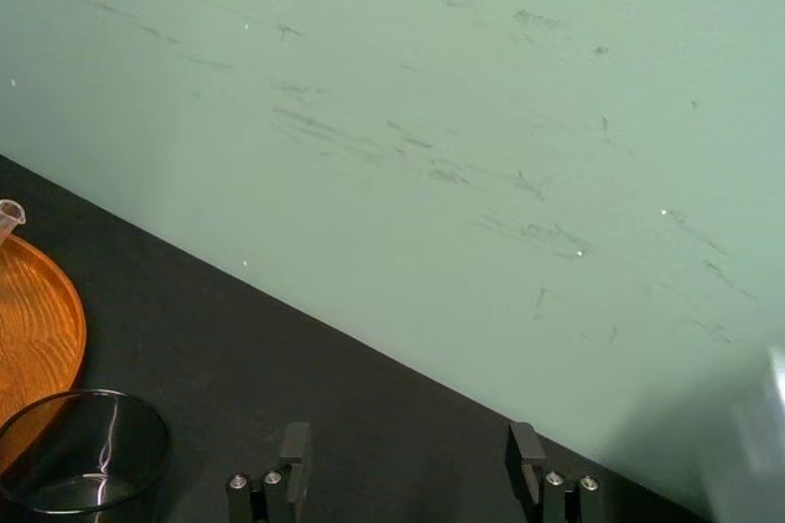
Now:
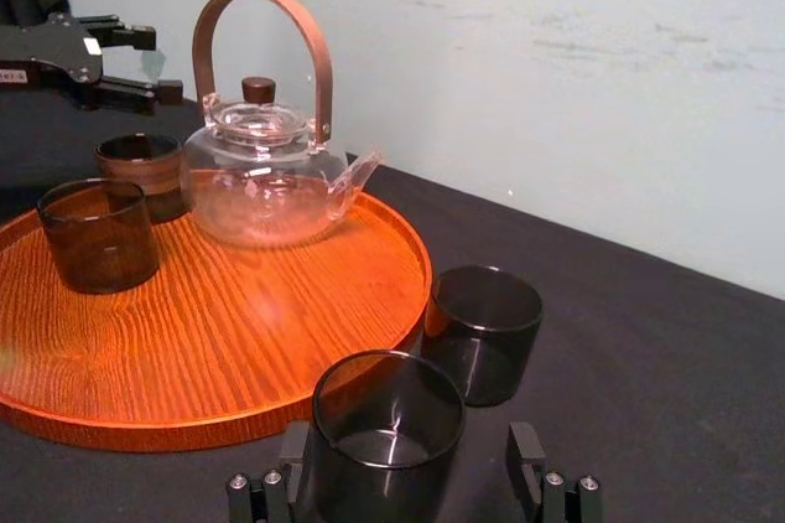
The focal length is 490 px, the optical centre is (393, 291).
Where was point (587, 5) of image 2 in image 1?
[326, 83]
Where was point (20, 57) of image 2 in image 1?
out of view
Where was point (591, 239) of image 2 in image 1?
[319, 328]
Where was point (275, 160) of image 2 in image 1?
out of view
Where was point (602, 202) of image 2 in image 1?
[336, 289]
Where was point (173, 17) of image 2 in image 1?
out of view
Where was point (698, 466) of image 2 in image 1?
out of view
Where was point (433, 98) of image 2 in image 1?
[165, 143]
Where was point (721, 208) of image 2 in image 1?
[441, 312]
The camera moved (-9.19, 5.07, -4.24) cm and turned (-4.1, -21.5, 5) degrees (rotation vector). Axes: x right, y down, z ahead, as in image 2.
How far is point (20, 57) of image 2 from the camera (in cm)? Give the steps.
Match in image 1: out of view, so can't triangulate
Depth by eye ~ 33.7 cm
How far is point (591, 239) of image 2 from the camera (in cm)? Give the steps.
Match in image 1: (319, 328)
Lens distortion: small
Corrected for the turn = (319, 328) rotated by (4.1, 21.5, -5) degrees = (507, 291)
Parallax in x = 507 - 591 = -84 px
Pixels from centre = 507 - 393 = 114 px
Depth = (focal length * move right - pixels from centre * move ahead) / parallax = (490 * (-9.19) - 114 * (-4.24)) / (-84) = (-4503.1 - (-483.36)) / (-84) = -4019.74 / (-84) = 47.9 cm
